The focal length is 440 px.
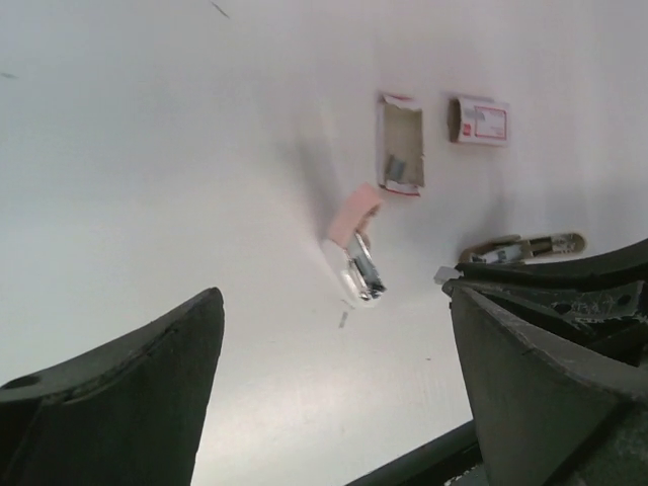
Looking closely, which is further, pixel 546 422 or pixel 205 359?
pixel 205 359

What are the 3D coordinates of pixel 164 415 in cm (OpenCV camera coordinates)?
(-3.6, 3.9, 10.1)

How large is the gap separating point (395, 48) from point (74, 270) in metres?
0.290

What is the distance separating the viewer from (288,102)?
0.315 m

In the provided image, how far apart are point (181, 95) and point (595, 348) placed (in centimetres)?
28.3

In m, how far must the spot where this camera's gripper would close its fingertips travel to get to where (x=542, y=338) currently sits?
0.070

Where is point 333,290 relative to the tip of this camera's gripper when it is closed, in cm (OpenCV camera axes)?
(0.3, 1.7, 17.8)

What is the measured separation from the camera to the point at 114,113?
0.263 metres

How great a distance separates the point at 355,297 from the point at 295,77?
6.64 inches

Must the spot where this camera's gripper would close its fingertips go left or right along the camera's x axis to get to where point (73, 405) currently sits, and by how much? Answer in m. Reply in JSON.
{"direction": "left", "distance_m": 0.043}

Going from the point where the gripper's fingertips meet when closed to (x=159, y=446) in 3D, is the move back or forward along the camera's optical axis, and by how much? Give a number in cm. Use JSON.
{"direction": "back", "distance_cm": 5.2}

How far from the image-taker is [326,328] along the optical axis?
323 millimetres

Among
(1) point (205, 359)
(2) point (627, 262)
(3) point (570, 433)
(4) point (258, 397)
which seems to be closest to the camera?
(3) point (570, 433)

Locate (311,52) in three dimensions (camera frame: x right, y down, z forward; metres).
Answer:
(-0.009, -0.141, 0.324)

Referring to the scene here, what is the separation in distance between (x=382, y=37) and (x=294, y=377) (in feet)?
0.902

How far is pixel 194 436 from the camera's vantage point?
0.394 ft

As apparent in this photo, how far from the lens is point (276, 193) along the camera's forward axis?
1.013 feet

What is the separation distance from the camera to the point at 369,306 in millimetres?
340

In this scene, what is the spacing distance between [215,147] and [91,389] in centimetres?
23.6

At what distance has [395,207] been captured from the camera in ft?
1.166

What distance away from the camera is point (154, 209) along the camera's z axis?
271 mm

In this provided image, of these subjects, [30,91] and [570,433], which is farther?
[30,91]

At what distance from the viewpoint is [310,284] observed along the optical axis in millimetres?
318

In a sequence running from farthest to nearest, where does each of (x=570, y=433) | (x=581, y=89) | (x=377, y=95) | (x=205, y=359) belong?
(x=581, y=89) → (x=377, y=95) → (x=205, y=359) → (x=570, y=433)

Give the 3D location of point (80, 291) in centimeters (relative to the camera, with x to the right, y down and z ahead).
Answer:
(-13.7, 2.7, 25.1)

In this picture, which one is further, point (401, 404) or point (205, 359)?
point (401, 404)

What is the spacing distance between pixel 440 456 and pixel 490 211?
226mm
